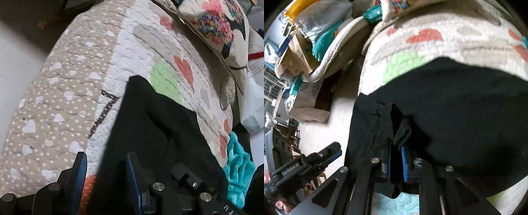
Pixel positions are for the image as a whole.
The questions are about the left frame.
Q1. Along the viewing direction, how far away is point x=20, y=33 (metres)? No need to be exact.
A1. 0.43 m

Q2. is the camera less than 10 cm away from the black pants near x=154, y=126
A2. no

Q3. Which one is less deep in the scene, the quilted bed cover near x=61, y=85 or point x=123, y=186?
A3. point x=123, y=186

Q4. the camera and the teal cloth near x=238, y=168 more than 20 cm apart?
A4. yes

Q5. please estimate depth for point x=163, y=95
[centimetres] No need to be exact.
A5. 24 cm

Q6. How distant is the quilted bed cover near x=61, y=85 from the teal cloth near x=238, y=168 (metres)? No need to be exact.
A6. 0.60 m

